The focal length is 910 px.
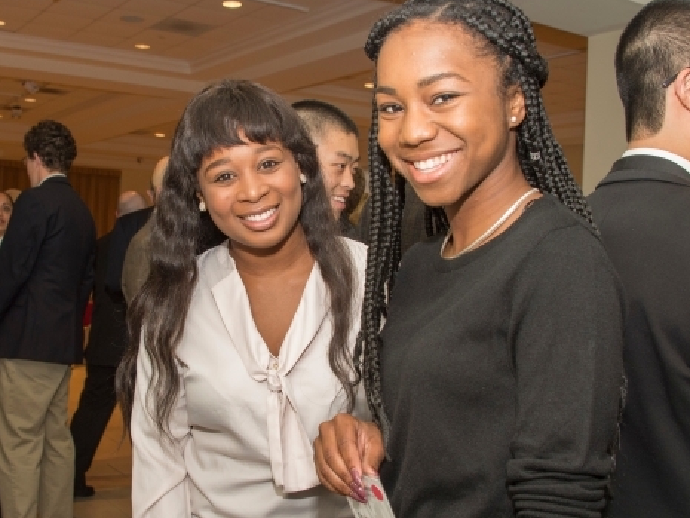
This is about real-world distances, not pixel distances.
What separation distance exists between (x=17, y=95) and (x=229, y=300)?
481 inches

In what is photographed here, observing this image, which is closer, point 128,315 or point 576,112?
point 128,315

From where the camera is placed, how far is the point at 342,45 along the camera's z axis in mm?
8442

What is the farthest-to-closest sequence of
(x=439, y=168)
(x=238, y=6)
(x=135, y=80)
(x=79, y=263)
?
(x=135, y=80)
(x=238, y=6)
(x=79, y=263)
(x=439, y=168)

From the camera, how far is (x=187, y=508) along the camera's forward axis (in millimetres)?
1607

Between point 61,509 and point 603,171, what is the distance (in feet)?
15.5

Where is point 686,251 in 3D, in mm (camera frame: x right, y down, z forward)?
(514, -11, 1404)

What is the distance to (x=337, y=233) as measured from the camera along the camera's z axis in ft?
5.91

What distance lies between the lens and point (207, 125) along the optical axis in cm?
165

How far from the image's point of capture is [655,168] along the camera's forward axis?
1571 millimetres

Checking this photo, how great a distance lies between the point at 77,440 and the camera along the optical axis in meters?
4.96

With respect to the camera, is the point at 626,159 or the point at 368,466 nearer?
the point at 368,466

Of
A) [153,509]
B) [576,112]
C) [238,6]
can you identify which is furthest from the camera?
[576,112]

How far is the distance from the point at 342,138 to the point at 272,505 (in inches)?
54.4

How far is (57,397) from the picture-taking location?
3972mm

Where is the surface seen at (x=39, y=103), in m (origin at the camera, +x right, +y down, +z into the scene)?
(-4.55, -2.32, 13.30)

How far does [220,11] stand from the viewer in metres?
8.10

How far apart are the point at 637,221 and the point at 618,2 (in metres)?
5.20

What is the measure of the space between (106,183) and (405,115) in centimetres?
1938

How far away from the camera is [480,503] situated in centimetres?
104

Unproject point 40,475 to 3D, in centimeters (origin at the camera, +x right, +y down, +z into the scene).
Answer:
(-138, 98, 402)

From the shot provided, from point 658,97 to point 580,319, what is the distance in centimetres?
81

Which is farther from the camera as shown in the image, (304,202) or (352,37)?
(352,37)
